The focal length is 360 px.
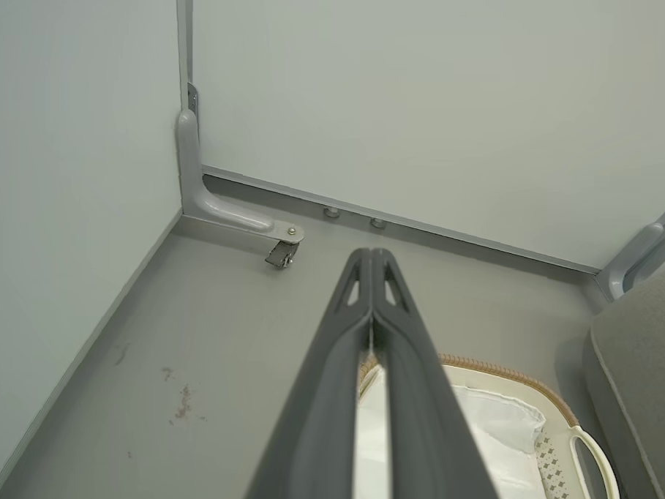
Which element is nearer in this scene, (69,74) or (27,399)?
(69,74)

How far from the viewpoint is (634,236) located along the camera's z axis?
0.72m

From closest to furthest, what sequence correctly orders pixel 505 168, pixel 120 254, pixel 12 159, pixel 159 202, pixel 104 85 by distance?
pixel 12 159
pixel 104 85
pixel 120 254
pixel 159 202
pixel 505 168

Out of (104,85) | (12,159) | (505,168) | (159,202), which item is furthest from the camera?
(505,168)

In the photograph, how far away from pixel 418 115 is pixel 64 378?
2.009 feet

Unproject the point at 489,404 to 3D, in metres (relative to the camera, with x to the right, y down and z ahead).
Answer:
(0.214, 0.212, 0.472)

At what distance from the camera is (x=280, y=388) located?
532mm

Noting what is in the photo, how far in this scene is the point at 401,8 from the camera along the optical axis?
1.616 ft

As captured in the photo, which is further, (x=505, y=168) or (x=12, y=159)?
(x=505, y=168)

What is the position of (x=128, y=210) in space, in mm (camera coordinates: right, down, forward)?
(-250, -49, 450)

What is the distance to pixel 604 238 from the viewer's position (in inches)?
28.72

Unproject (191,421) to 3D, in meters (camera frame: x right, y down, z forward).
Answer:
(-0.184, 0.225, 0.479)

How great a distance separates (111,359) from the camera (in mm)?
512

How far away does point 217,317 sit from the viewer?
0.59m

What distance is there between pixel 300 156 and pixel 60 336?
45.8 centimetres

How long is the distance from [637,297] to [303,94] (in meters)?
0.64

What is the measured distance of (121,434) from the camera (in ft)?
1.48

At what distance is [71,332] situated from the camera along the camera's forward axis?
398 millimetres

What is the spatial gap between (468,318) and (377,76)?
486 mm

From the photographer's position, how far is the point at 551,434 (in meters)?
0.44

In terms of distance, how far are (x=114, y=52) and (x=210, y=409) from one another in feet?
1.43

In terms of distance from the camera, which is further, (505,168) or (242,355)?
(505,168)

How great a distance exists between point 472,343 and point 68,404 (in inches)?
24.83
